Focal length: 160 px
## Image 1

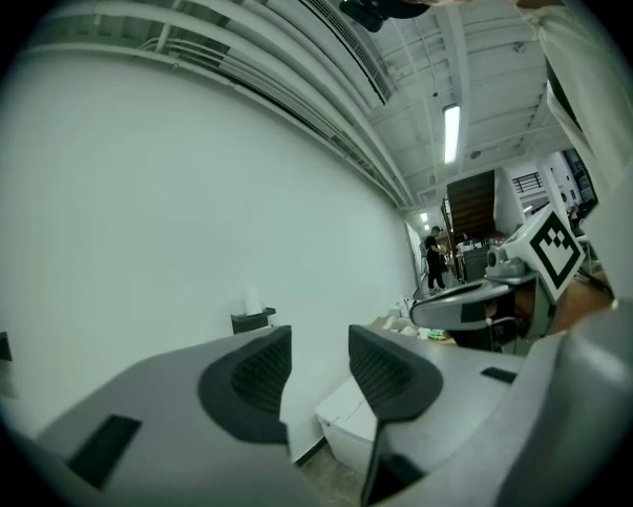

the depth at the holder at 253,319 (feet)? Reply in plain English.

Estimated at 1.9 ft.

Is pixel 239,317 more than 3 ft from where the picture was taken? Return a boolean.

False

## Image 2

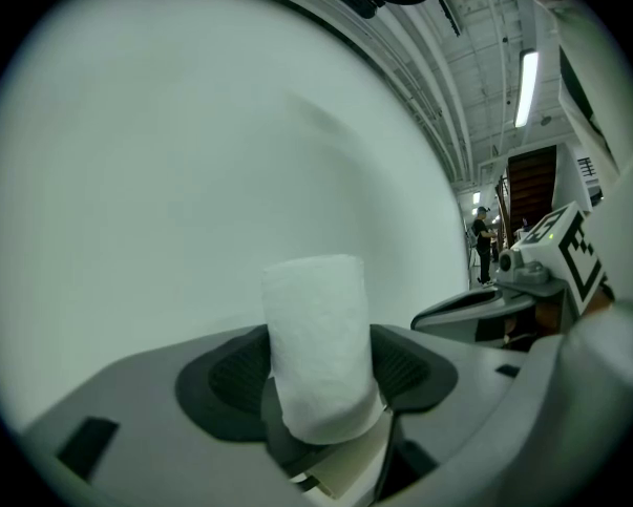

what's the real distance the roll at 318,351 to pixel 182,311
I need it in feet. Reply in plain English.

About 0.4 ft.

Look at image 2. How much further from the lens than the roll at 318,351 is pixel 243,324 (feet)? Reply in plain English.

Pixel 243,324 is farther by 0.2 ft.

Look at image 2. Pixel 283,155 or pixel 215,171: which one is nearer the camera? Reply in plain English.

Pretty sure it's pixel 215,171.

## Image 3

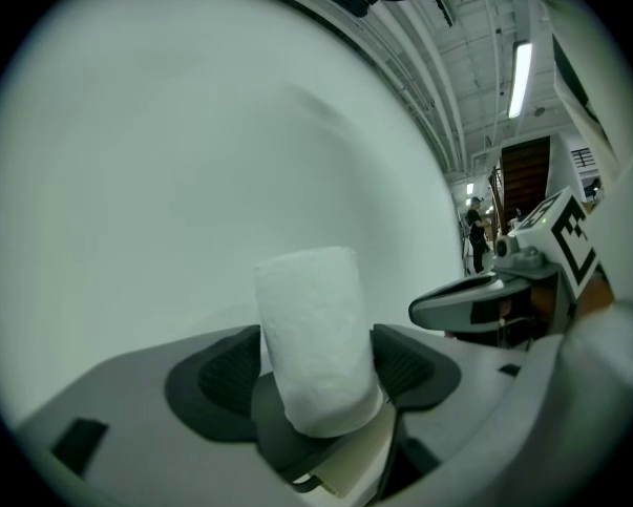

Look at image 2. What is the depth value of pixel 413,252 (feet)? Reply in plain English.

That's 1.3 ft.

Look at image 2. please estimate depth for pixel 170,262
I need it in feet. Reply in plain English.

Its depth is about 0.3 ft.

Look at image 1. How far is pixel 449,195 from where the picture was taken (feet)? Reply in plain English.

9.2 ft or so.

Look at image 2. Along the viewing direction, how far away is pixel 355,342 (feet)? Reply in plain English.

Looks like 0.2 ft.

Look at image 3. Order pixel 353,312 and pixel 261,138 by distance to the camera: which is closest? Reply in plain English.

That's pixel 353,312.

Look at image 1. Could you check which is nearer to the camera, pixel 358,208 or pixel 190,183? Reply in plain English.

That's pixel 190,183.

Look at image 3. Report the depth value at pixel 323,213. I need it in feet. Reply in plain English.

Somewhere near 0.6 ft.

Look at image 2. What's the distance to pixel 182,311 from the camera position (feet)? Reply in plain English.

It's roughly 0.3 ft from the lens.

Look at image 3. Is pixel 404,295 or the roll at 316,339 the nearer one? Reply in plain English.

The roll at 316,339 is closer.

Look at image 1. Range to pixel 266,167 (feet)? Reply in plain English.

It's about 2.8 ft away.

